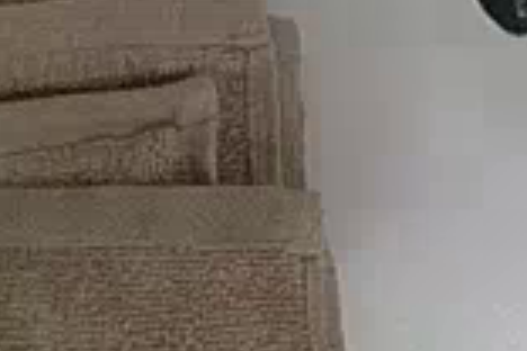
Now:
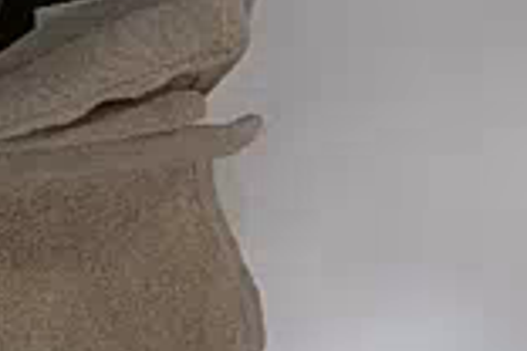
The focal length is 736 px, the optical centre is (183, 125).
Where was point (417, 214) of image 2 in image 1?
out of view
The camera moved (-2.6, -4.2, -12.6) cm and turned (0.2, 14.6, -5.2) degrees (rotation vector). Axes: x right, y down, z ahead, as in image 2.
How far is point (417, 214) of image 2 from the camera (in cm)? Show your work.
In image 1: out of view, so can't triangulate
Estimated depth ≈ 44.3 cm
